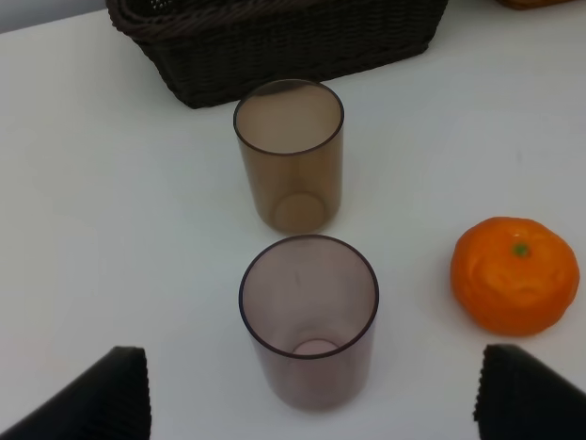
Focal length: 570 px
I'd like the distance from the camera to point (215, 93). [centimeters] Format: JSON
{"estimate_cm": 49.2}
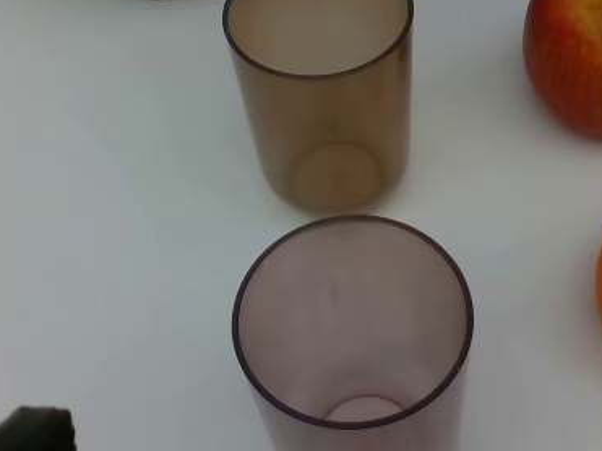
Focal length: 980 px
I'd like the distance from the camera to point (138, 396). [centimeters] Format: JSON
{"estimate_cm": 39.0}
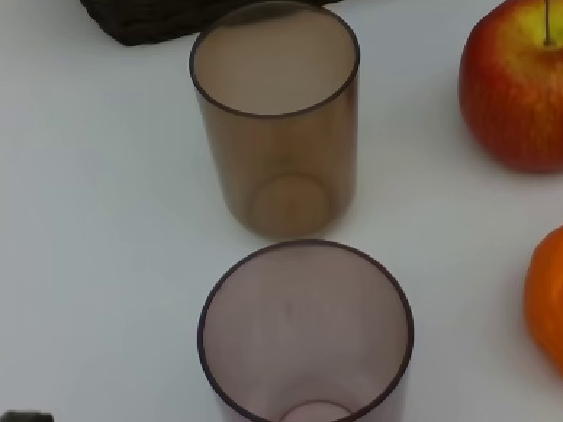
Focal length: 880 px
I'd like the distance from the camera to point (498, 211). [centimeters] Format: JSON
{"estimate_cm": 44.7}
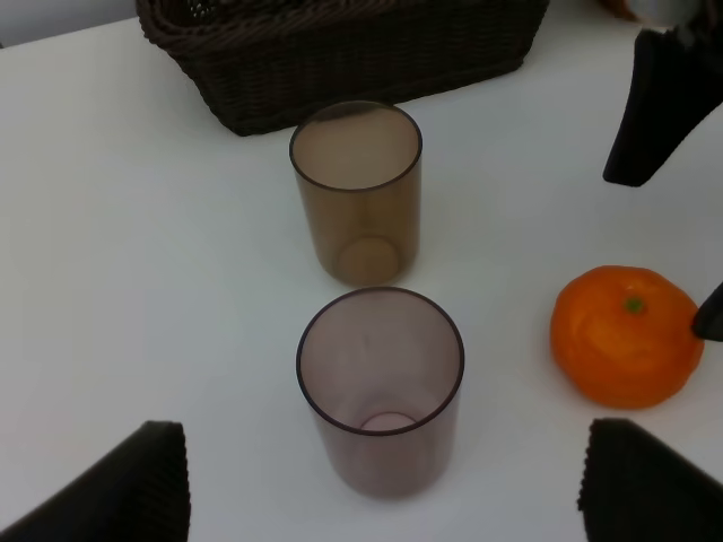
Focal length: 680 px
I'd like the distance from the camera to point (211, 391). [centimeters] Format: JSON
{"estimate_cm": 38.4}
